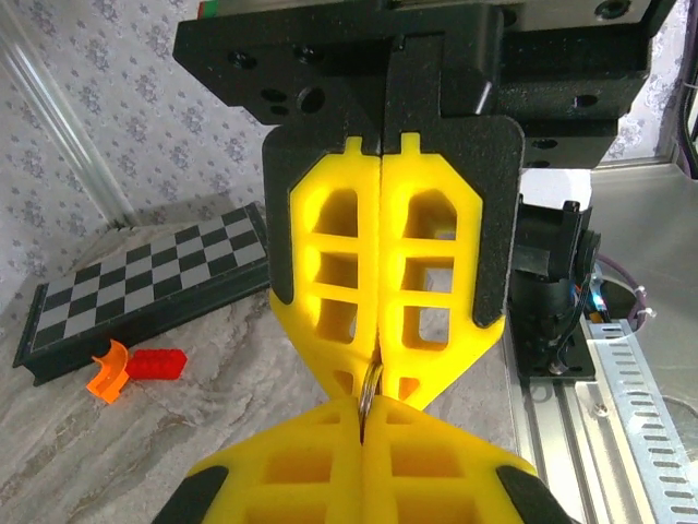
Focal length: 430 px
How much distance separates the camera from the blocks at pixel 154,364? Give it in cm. 51.0
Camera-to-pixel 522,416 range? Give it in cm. 39.3
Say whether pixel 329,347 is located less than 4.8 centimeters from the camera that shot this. no
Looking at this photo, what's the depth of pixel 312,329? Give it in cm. 9.8
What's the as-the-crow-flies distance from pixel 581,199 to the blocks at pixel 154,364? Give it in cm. 49.1
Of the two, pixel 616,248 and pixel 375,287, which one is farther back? pixel 616,248
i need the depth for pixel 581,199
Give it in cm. 36.2
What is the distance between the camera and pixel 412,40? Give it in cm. 8.0
